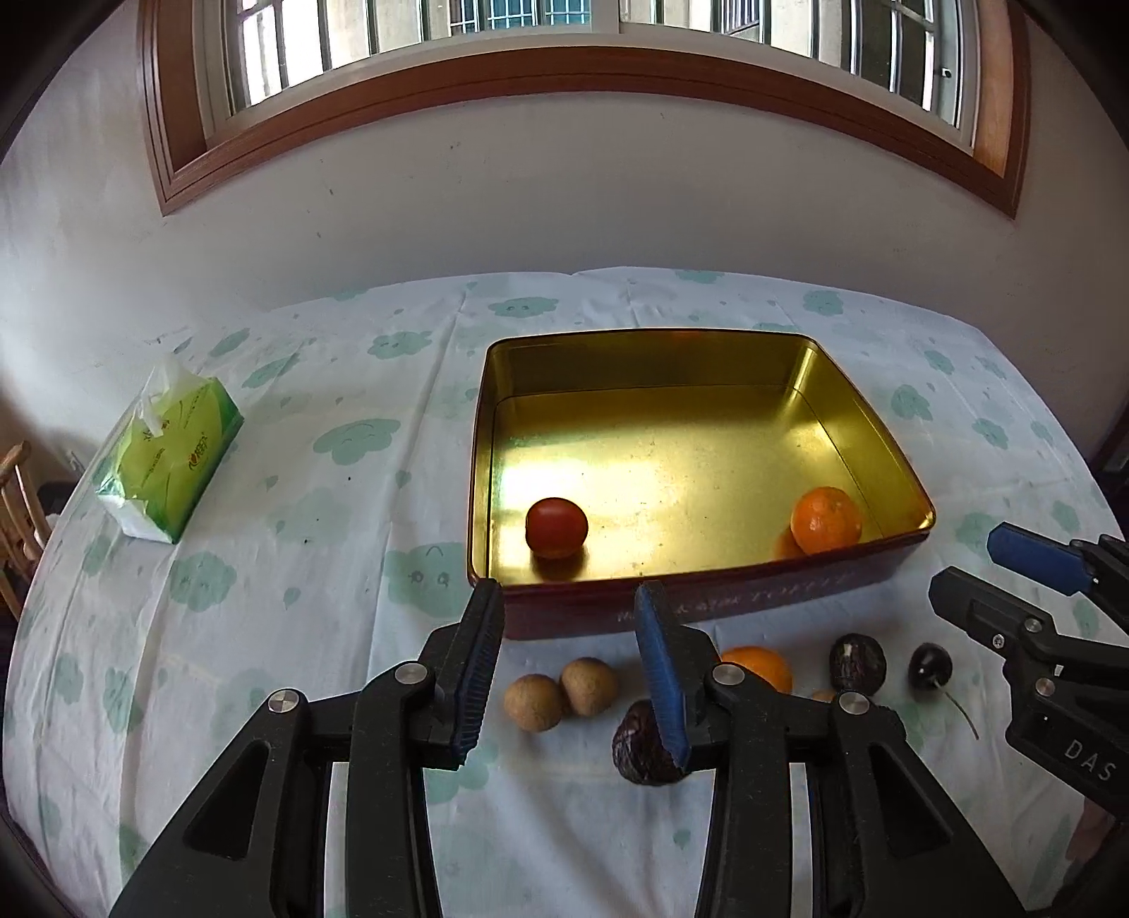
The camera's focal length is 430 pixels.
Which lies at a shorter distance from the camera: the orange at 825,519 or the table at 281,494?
orange
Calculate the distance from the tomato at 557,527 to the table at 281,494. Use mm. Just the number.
199
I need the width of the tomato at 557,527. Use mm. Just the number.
30
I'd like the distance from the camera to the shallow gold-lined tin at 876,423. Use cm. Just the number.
21.6
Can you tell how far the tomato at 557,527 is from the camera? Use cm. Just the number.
20.4
